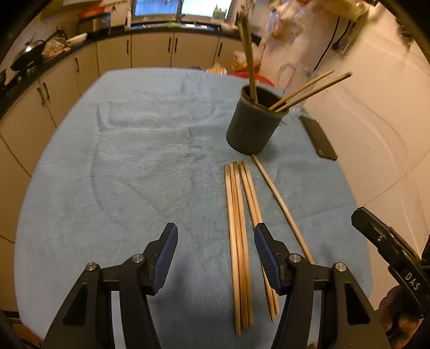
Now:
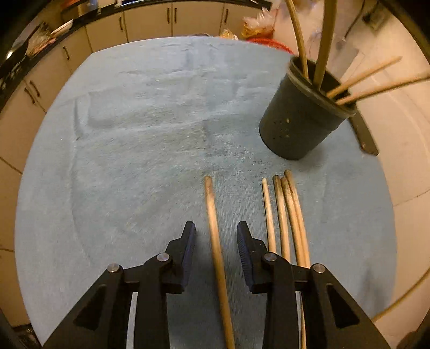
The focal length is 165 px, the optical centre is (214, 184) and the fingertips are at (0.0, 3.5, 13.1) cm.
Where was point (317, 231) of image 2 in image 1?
[269, 204]
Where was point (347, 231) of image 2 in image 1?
[300, 207]
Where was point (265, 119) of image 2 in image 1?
[228, 127]
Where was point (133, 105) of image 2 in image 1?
[142, 114]
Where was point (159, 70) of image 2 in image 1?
[161, 93]
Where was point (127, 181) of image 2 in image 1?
[136, 157]
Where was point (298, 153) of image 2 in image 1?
[252, 149]
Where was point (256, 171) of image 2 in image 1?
[221, 158]
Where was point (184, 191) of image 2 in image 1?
[172, 165]
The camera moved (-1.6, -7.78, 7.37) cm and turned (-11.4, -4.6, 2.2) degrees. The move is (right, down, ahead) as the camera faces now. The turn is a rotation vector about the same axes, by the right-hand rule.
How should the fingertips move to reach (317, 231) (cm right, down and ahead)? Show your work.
In image 1: (269, 204)
Lens distortion: too large to triangulate
Estimated depth ≈ 15.5 cm
Right of the camera ≈ 11.6 cm
Down from the camera ≈ 5.4 cm
Offset = (right, down, depth) - fingertips = (11.6, 5.4, 15.5) - (0.0, 3.5, 13.1) = (11.6, 1.9, 2.4) cm
Is that point where the fingertips would close? no
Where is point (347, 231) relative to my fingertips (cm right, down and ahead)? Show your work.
In image 1: (300, 207)
Lens distortion: too large to triangulate
Estimated depth ≈ 16.1 cm
Right of the camera ≈ 17.8 cm
Down from the camera ≈ 6.2 cm
Offset = (right, down, depth) - fingertips = (17.8, 6.2, 16.1) - (0.0, 3.5, 13.1) = (17.8, 2.7, 3.0) cm
Is that point where the fingertips would close? no
